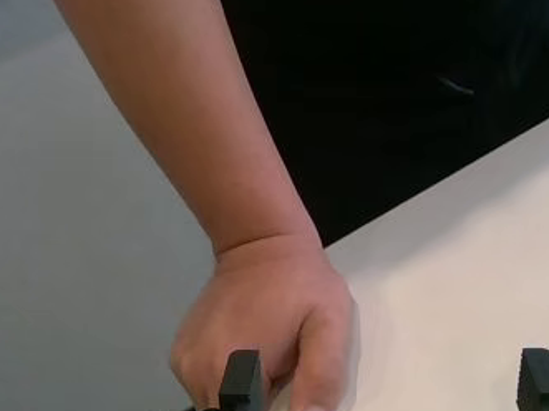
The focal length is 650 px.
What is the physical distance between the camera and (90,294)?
139.6cm

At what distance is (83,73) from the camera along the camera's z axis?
3.959ft

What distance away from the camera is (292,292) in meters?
0.314

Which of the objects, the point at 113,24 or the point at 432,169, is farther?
the point at 432,169

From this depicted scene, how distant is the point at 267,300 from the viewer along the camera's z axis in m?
0.313

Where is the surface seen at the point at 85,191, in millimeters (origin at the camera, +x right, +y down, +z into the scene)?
(-359, -27, 1298)

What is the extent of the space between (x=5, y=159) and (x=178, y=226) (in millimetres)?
347

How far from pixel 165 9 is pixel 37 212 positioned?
3.417 feet

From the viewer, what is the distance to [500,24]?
0.566m

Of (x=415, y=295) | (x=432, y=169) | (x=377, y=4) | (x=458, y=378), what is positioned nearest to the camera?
(x=458, y=378)

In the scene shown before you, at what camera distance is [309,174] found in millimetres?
690

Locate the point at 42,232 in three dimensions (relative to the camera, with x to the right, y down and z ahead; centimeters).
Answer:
(-44.4, 5.3, 131.2)

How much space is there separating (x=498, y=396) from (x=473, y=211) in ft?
0.453

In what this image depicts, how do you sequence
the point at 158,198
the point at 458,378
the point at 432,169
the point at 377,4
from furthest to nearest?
the point at 158,198 → the point at 432,169 → the point at 377,4 → the point at 458,378

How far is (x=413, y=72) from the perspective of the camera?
1.902ft

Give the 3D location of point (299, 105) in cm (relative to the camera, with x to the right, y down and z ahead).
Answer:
(2.5, -9.7, 63.1)

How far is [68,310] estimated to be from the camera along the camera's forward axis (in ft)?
4.582

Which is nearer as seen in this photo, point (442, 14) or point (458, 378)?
point (458, 378)

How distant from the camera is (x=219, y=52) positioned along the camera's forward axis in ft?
1.130

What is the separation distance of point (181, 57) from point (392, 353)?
0.181 m

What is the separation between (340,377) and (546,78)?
453 mm

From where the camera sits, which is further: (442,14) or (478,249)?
(442,14)

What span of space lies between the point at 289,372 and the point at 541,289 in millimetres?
129
